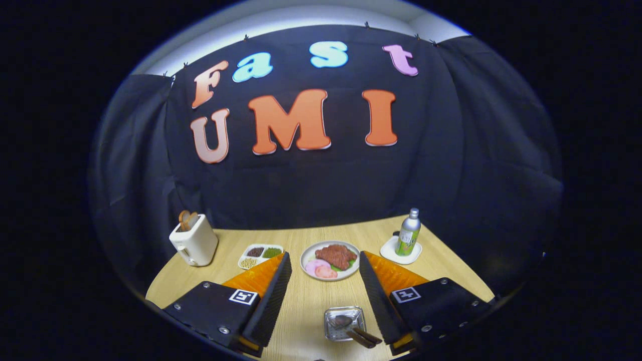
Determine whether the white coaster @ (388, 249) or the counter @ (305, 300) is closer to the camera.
counter
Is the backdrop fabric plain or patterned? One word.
Plain
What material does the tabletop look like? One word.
Wood
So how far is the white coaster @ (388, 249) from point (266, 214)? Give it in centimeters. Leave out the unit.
63.1
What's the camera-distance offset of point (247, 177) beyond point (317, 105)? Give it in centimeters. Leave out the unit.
13.7
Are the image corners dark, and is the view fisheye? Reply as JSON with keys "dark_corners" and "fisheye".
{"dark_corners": true, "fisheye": true}
